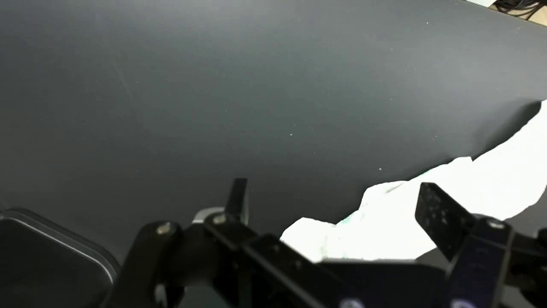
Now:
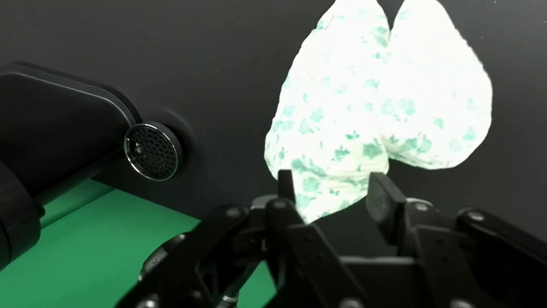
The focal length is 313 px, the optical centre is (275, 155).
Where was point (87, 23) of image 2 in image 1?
[102, 196]
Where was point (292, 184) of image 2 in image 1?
on the gripper
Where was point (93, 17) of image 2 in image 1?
[109, 193]
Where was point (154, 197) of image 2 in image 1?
out of view
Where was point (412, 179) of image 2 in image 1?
out of view
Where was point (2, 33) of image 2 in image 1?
[18, 184]
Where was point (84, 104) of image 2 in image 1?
[77, 267]
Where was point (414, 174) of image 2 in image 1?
out of view
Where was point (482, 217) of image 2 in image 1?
on the gripper
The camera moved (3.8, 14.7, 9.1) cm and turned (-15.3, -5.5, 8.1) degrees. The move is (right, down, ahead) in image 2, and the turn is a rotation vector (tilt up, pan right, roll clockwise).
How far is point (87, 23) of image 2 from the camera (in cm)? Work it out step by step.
Match in image 1: (102, 196)
Lens distortion: small
Without the rotation = (102, 196) rotated by (15.3, 5.5, -8.1) degrees = (142, 133)
Disparity in y = 133 - 23 = 110 px
Pixels from centre = 133 - 155 = -22 px
Depth = (focal length * move down - pixels from centre * move ahead) / disparity = (313 * 14.7 - (-22) * 9.1) / 110 = (4601.1 - (-200.2)) / 110 = 4801.3 / 110 = 43.6 cm
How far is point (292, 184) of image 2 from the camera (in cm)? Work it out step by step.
Match in image 1: it moves with the camera, so can't triangulate
Depth by eye ≈ 14.8 cm
